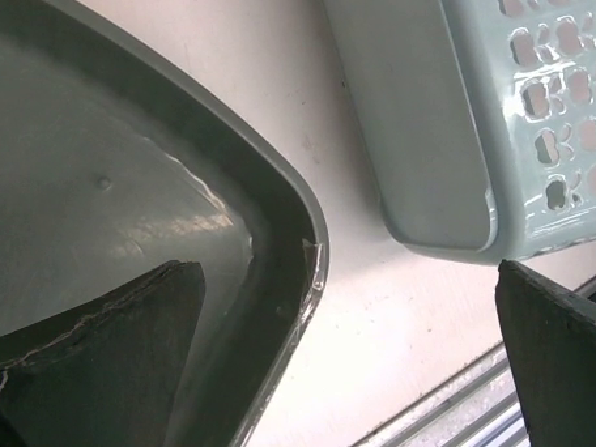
[INFO] depth margin the surface at 277,60 over the surface at 30,387: 26.2 centimetres
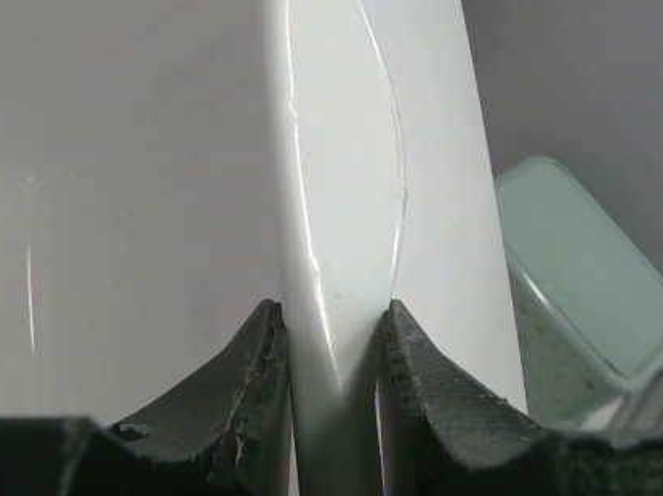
[INFO] depth margin the surface at 620,28 over the surface at 92,335: 33.0 centimetres
